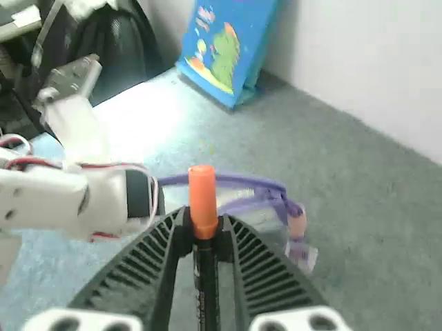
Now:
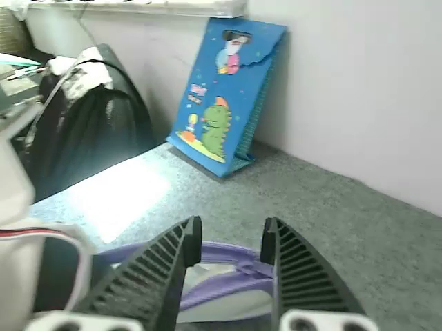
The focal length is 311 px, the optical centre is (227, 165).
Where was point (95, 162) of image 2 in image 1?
[104, 84]
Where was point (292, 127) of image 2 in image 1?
[302, 60]
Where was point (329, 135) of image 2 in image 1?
[337, 71]
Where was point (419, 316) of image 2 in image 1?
[392, 237]
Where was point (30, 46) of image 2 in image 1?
out of view
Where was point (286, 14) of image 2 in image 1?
out of view
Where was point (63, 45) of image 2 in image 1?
out of view
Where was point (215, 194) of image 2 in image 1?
[224, 124]
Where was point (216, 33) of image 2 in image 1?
out of view
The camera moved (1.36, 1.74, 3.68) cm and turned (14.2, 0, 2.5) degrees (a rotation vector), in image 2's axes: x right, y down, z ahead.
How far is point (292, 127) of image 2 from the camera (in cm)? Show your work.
Same point in image 1: (302, 60)
Lens distortion: small
Corrected for the turn = (302, 60) rotated by (-14.2, 0, -2.5) degrees = (295, 138)
Disparity in y = 138 - 127 = 11 px
Pixels from centre = 138 - 165 = -27 px
Depth = (focal length * move down - pixels from centre * move ahead) / disparity = (311 * 1.74 - (-27) * 3.68) / 11 = (541.14 - (-99.36)) / 11 = 640.5 / 11 = 58.2 cm
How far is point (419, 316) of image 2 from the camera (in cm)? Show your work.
Same point in image 1: (392, 237)
Lens distortion: small
Corrected for the turn = (392, 237) rotated by (-14.2, 0, -2.5) degrees = (412, 317)
Disparity in x = 412 - 419 = -7 px, too small to triangulate
Depth: about 32.1 cm
